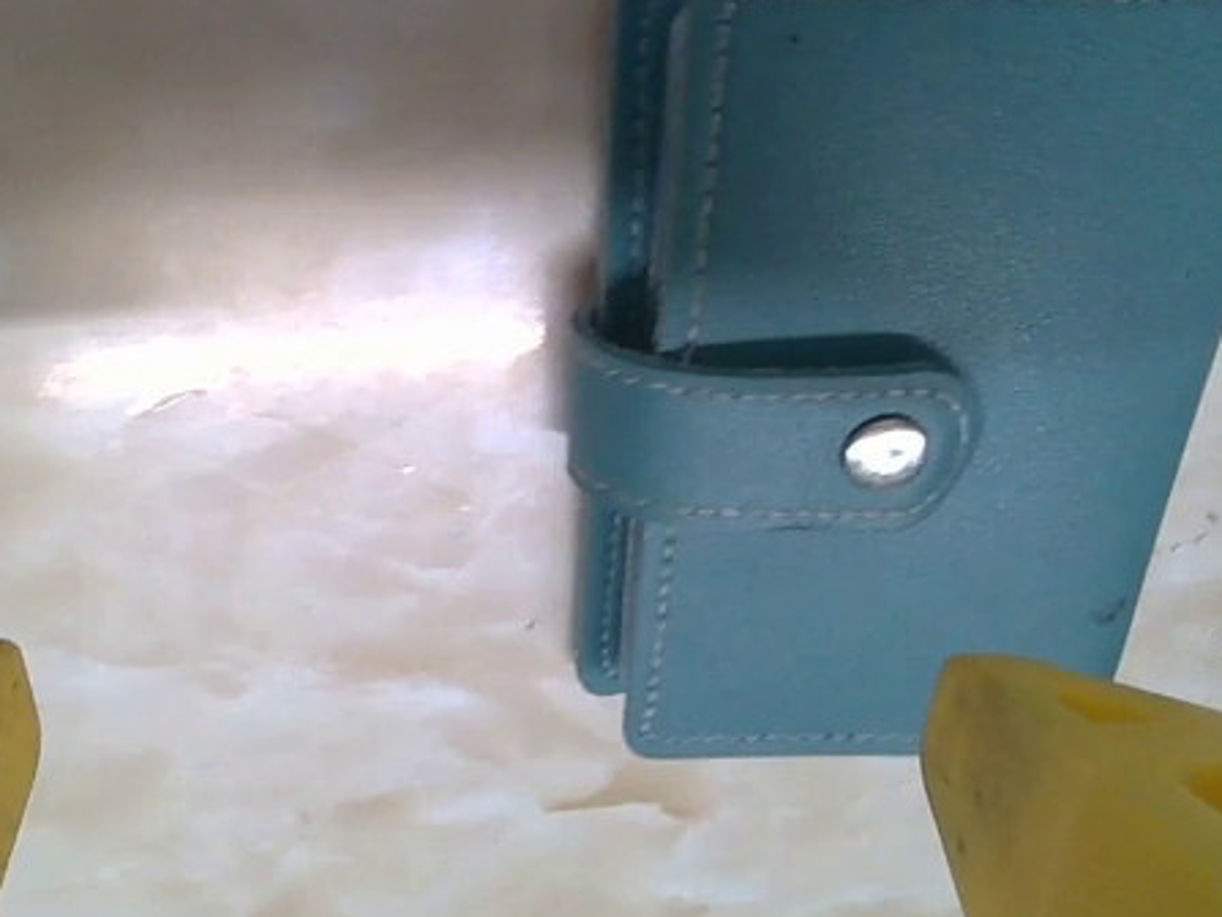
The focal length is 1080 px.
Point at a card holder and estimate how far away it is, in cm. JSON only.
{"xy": [936, 203], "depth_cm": 11.5}
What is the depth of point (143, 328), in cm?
12.8
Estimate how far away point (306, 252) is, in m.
0.127
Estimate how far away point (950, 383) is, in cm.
12.1
